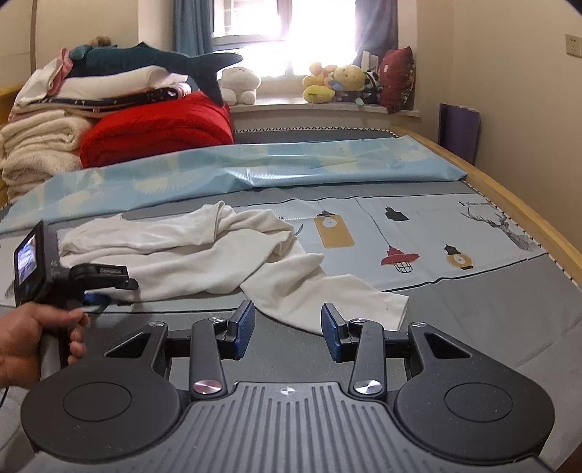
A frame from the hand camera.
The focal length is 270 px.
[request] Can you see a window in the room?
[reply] Yes, there is a bright window at the back of the room.
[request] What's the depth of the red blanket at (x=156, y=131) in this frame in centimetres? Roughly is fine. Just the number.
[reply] 77
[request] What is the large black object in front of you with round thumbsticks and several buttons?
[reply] It looks like a game controller.
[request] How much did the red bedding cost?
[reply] I can't tell its price.
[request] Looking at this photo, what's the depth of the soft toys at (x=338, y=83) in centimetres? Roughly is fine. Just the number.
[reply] 127
